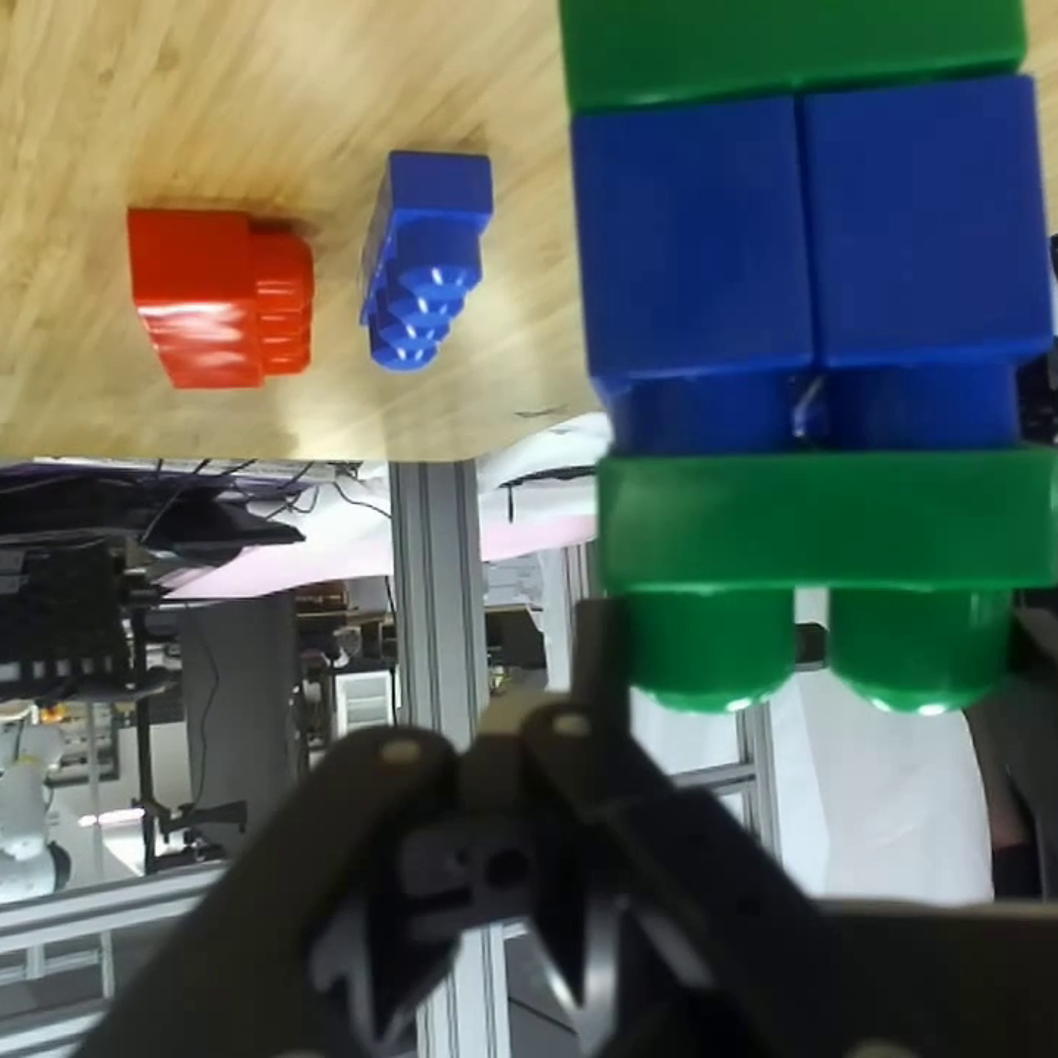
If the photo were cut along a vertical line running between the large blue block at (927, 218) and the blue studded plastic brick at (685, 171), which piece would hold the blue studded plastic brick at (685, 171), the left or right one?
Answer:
Left.
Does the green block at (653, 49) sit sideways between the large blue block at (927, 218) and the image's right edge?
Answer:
No.
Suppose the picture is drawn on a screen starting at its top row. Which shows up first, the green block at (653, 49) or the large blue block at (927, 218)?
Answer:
The green block.
